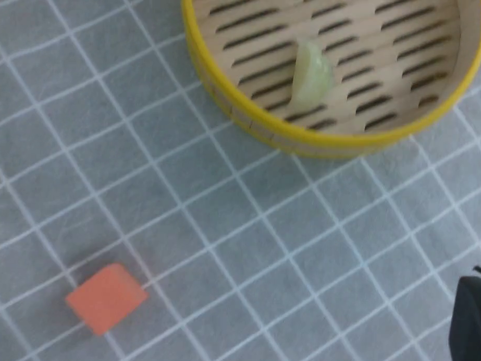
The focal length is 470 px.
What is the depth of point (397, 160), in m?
0.392
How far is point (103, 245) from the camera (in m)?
0.348
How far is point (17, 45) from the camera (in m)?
0.345
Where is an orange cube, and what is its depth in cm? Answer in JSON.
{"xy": [103, 300], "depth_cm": 31.5}
